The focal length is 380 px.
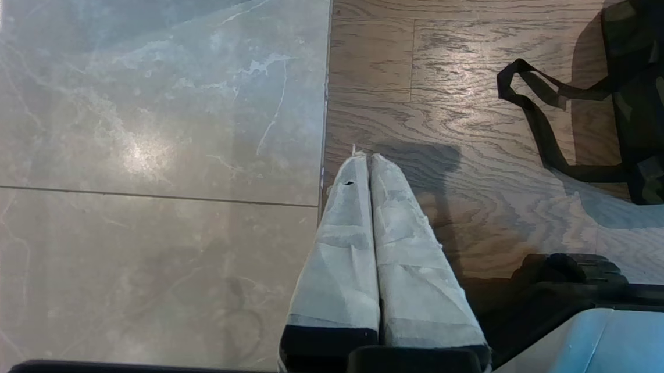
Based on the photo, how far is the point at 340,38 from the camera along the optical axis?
1.810ft

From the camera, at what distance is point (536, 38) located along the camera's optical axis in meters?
0.541

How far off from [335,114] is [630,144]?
40.0 cm

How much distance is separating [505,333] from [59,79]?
68.7 cm

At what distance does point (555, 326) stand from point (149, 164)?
1.793ft

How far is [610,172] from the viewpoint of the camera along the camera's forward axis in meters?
0.546

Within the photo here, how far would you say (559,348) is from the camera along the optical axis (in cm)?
30.7

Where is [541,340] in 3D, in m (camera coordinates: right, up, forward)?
(0.177, -0.129, 0.312)

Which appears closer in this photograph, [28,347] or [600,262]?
[600,262]

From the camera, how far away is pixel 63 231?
1.909 feet

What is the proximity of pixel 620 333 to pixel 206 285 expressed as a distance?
0.502m

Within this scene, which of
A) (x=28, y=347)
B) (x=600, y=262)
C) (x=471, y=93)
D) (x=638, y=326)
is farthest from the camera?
(x=28, y=347)

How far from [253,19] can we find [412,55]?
0.240 m

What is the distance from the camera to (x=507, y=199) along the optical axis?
55.6 cm

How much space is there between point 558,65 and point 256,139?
455 mm

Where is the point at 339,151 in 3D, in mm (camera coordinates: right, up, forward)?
(14, 51, 561)

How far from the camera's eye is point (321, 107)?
556 mm

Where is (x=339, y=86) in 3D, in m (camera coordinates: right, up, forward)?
(0.014, 0.148, 0.556)

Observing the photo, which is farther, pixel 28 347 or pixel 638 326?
pixel 28 347

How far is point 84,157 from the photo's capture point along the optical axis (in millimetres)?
571

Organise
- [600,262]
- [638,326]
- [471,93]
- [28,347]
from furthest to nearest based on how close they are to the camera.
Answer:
[28,347] → [471,93] → [600,262] → [638,326]

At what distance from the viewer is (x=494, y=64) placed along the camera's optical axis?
21.49 inches

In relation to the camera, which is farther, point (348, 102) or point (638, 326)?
point (348, 102)
